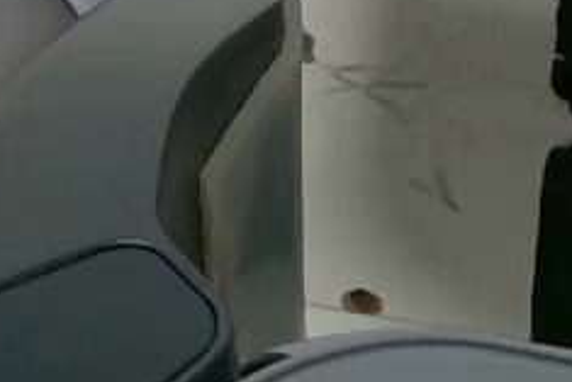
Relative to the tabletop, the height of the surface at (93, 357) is 12 cm.
